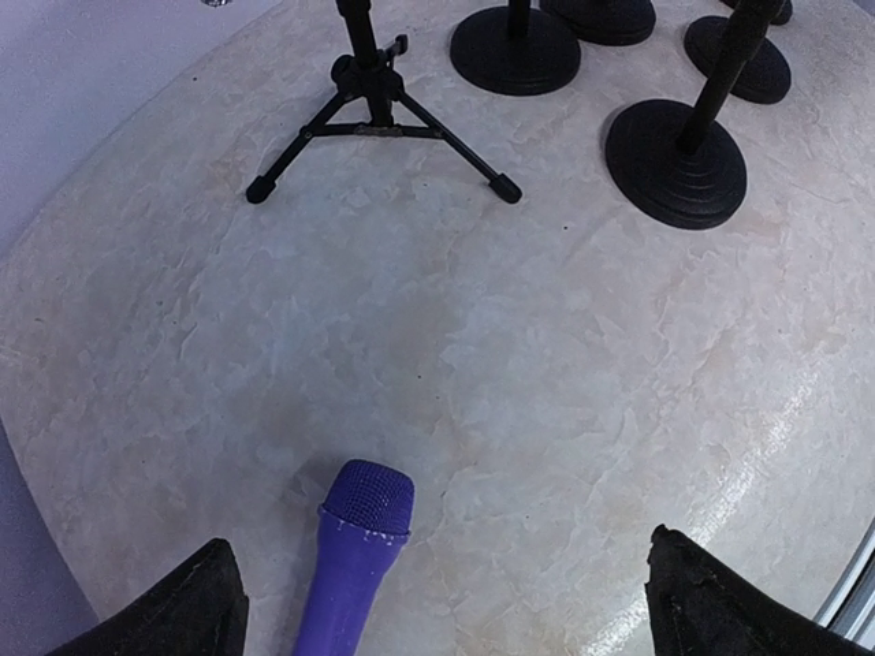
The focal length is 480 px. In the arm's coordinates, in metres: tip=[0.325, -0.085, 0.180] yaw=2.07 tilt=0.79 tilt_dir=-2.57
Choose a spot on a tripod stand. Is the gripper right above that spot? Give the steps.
Tripod stand: at (362, 74)
Spot straight below the gripper: (467, 518)
Offset right in the picture ≈ -0.051 m
Offset up in the picture ≈ 0.252 m
Picture right, in the arm's axes = (cos(yaw), sin(yaw)) = (cos(2.07), sin(2.07)) = (-0.479, 0.878)
Picture up, in the arm's axes = (-sin(yaw), cos(yaw)) = (-0.878, -0.479)
Move = offset right * picture right + offset up * picture up = -0.051 * (-0.479, 0.878) + 0.252 * (-0.878, -0.479) = (-0.197, -0.165) m
Goal = tip + move = (0.325, -0.085) + (-0.197, -0.165) = (0.128, -0.250) m
Distance to move = sqrt((-0.197)^2 + (-0.165)^2) = 0.257 m
Lined up (within 0.02 m)? 0.257 >= 0.02, so no
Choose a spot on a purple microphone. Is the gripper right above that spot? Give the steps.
Purple microphone: at (365, 511)
Spot straight below the gripper: (467, 518)
Offset right in the picture ≈ -0.047 m
Offset up in the picture ≈ 0.006 m
Picture right, in the arm's axes = (cos(yaw), sin(yaw)) = (cos(2.07), sin(2.07)) = (-0.479, 0.878)
Picture up, in the arm's axes = (-sin(yaw), cos(yaw)) = (-0.878, -0.479)
Move = offset right * picture right + offset up * picture up = -0.047 * (-0.479, 0.878) + 0.006 * (-0.878, -0.479) = (0.017, -0.044) m
Goal = tip + move = (0.325, -0.085) + (0.017, -0.044) = (0.342, -0.129) m
Distance to move = sqrt(0.017^2 + (-0.044)^2) = 0.047 m
Lined up (within 0.02 m)? 0.047 >= 0.02, so no
